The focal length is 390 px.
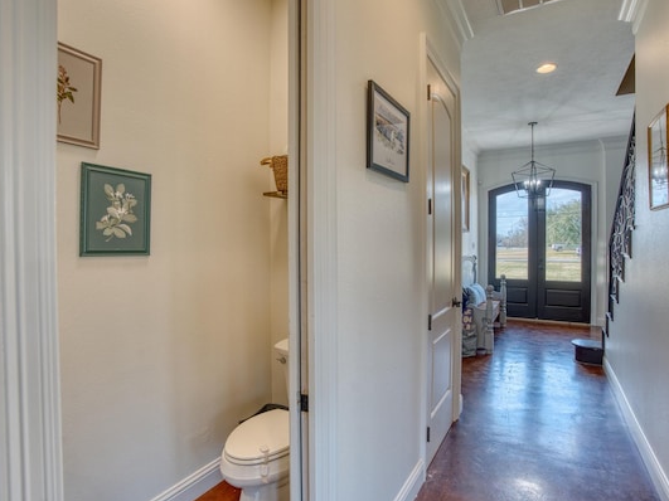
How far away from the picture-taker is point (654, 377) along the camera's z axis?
6.81 ft

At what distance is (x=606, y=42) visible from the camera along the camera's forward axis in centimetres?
302

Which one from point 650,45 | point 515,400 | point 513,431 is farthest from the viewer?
point 515,400

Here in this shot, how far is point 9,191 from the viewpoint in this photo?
474mm

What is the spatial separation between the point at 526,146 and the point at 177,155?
603 cm

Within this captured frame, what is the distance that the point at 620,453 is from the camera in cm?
236

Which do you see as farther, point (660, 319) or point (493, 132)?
point (493, 132)

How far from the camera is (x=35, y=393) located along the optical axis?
49 cm

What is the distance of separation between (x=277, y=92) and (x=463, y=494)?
2.51 metres

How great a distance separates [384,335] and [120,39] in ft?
5.46

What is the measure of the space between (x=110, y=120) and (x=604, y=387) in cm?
413

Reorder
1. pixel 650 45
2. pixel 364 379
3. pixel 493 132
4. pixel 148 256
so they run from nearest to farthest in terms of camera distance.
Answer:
1. pixel 364 379
2. pixel 148 256
3. pixel 650 45
4. pixel 493 132

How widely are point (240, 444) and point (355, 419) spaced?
1.87 ft

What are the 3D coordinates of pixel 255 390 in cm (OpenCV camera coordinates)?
(-48, 85, 236)

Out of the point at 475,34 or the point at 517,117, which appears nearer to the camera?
the point at 475,34

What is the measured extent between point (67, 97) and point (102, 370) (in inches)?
42.4

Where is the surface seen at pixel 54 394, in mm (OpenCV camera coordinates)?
(-371, 191, 521)

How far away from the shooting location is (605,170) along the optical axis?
229 inches

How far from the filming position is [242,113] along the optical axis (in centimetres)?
229

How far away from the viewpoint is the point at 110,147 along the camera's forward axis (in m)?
1.62

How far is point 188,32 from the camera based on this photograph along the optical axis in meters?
1.94

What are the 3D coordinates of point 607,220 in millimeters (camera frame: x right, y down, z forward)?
(4073, -442, 5801)

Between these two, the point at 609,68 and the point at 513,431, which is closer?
the point at 513,431
